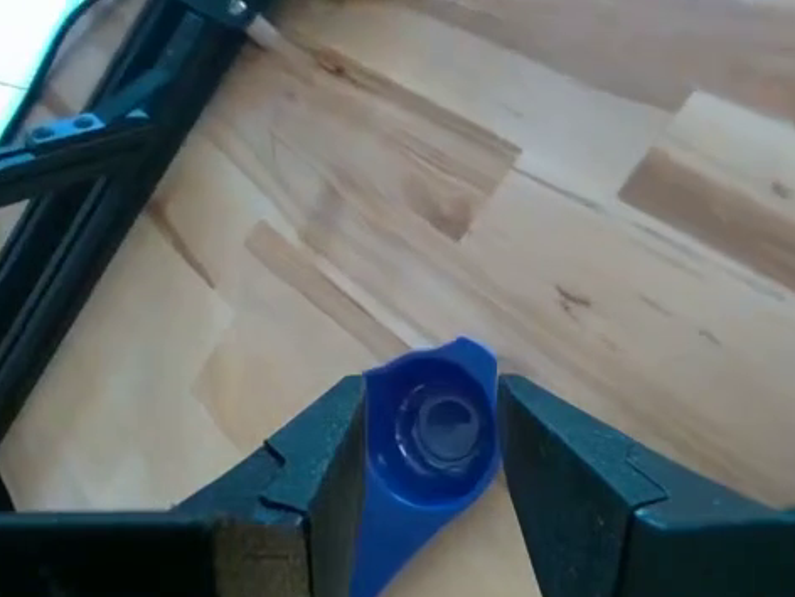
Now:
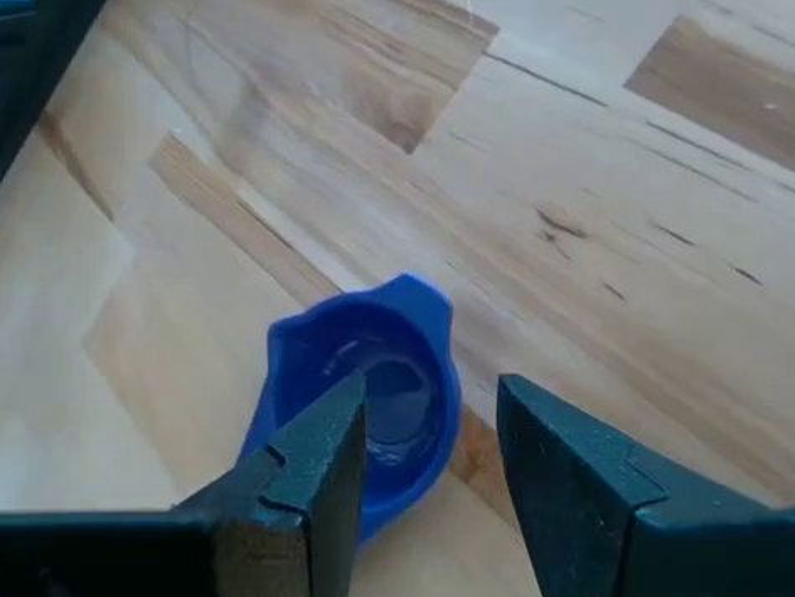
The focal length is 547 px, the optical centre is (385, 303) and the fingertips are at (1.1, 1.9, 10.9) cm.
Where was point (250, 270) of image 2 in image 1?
[333, 331]
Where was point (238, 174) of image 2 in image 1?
[320, 254]
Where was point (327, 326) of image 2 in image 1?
[402, 375]
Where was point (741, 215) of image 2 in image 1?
[703, 292]
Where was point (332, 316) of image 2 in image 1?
[406, 368]
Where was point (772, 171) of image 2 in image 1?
[723, 261]
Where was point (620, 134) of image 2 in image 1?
[613, 231]
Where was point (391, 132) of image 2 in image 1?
[442, 225]
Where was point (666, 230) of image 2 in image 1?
[648, 301]
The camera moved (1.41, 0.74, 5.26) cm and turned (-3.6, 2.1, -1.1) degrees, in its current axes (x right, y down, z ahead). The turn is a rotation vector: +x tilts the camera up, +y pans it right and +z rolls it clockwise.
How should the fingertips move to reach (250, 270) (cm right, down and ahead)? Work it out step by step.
Match in image 1: (333, 331)
Lens distortion: small
Corrected for the turn = (333, 331) rotated by (3.6, -2.1, 1.1) degrees = (313, 295)
Disparity in x = 313 − 250 = 63 px
Pixels from centre = 313 − 385 = -72 px
Depth = (focal length × move right − pixels from centre × move ahead) ÷ disparity = (547 × 1.41 − (-72) × 5.26) ÷ 63 = (771.27 − (-378.72)) ÷ 63 = 1149.99 ÷ 63 = 18.3 cm
Right of the camera = (x − centre x) × depth ÷ focal length = (250 − 385) × 18.3 ÷ 547 = -4.5 cm
Down from the camera = (y − centre y) × depth ÷ focal length = (270 − 303) × 18.3 ÷ 547 = -1.1 cm
Offset = (right, down, depth) − fingertips = (-4.5, -1.1, 18.3) − (1.1, 1.9, 10.9) = (-5.6, -3.0, 7.4) cm
Between the fingers? no
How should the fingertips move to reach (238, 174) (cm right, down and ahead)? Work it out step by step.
Match in image 1: (320, 254)
Lens distortion: small
Corrected for the turn = (320, 254) rotated by (3.6, -2.1, 1.1) degrees = (300, 217)
Disparity in x = 300 − 238 = 62 px
Pixels from centre = 300 − 385 = -85 px
Depth = (focal length × move right − pixels from centre × move ahead) ÷ disparity = (547 × 1.41 − (-85) × 5.26) ÷ 62 = (771.27 − (-447.1)) ÷ 62 = 1218.37 ÷ 62 = 19.7 cm
Right of the camera = (x − centre x) × depth ÷ focal length = (238 − 385) × 19.7 ÷ 547 = -5.3 cm
Down from the camera = (y − centre y) × depth ÷ focal length = (174 − 303) × 19.7 ÷ 547 = -4.6 cm
Offset = (right, down, depth) − fingertips = (-5.3, -4.6, 19.7) − (1.1, 1.9, 10.9) = (-6.4, -6.5, 8.8) cm
Between the fingers? no
